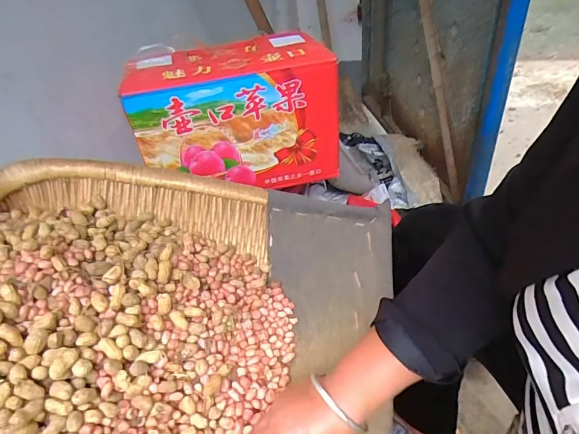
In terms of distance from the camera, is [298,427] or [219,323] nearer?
[298,427]

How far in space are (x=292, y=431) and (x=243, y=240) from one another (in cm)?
30.9

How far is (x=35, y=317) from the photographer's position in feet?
1.336

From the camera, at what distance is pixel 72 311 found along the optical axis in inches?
16.67

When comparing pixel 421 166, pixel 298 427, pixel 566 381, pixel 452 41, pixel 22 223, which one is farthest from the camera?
pixel 421 166

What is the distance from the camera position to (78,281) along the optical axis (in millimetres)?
450

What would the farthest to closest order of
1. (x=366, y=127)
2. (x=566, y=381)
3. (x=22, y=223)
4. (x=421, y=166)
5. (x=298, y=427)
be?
(x=366, y=127) > (x=421, y=166) > (x=22, y=223) > (x=298, y=427) > (x=566, y=381)

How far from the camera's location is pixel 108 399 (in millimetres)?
385

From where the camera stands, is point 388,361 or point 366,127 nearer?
point 388,361

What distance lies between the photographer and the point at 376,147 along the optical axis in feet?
4.581

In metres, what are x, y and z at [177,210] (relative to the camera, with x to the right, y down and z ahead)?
(-0.177, -0.010, 0.607)

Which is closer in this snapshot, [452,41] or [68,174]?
[68,174]

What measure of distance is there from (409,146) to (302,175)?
27.12 inches

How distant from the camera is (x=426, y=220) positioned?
564 mm

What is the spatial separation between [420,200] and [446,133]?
0.212m

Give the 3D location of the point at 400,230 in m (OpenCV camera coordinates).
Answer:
(0.166, 0.020, 0.575)

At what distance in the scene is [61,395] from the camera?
364mm

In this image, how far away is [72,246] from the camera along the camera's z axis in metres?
0.503

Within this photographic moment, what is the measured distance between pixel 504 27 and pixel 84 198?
2.755 ft

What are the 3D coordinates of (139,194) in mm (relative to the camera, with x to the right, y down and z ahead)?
(-237, -35, 604)

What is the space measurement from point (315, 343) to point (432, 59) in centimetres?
94.6

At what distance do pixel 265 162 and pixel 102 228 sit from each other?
30.5cm

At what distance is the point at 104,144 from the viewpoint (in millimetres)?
896
